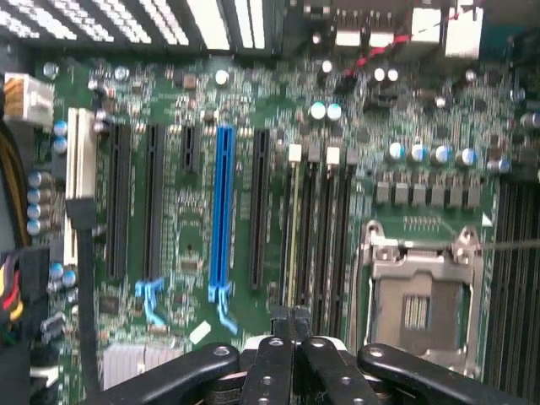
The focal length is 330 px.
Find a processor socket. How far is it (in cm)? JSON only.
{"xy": [424, 283], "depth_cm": 19.1}
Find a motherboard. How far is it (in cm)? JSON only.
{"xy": [254, 187], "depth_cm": 18.5}
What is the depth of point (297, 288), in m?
0.19
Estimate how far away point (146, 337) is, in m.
0.20
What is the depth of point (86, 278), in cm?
18.4
